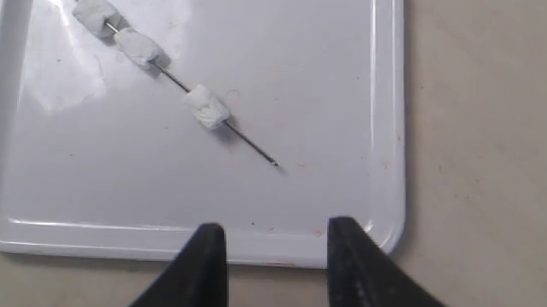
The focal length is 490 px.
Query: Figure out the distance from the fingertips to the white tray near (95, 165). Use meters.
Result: 0.219
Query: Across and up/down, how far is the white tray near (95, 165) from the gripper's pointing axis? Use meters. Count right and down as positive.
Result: [-0.109, 0.058]
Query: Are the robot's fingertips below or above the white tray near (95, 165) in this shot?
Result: below
